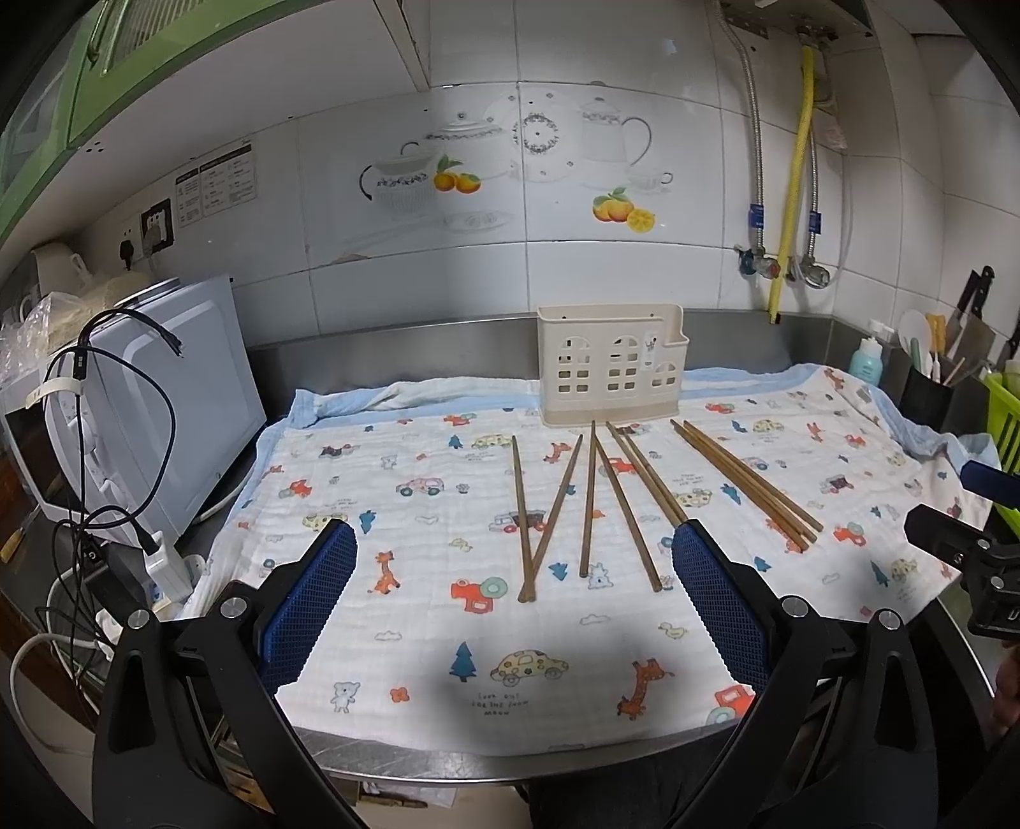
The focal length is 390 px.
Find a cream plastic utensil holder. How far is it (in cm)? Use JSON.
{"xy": [607, 361], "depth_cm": 46.4}
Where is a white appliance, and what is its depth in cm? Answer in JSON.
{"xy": [207, 384], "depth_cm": 38.6}
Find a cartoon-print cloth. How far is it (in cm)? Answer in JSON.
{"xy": [430, 654], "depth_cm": 23.8}
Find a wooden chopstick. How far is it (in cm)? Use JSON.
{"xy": [611, 473], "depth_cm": 41.3}
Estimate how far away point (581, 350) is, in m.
0.456
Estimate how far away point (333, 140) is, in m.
0.422
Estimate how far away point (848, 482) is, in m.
0.348
